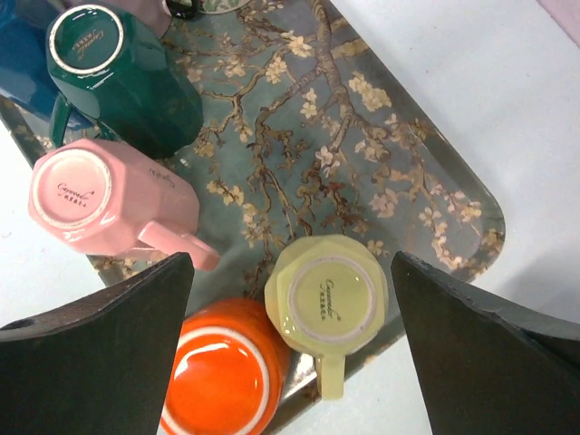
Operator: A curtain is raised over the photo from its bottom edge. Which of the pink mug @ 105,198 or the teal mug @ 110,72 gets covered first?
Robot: The pink mug
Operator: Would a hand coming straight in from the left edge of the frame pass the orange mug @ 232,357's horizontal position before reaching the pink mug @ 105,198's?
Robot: No
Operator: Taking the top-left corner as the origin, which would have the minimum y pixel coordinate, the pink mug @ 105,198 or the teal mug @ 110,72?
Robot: The teal mug
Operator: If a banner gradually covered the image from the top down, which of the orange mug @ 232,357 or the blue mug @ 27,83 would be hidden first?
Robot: The blue mug
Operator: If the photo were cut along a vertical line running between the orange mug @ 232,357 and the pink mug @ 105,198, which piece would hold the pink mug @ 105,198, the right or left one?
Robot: Left
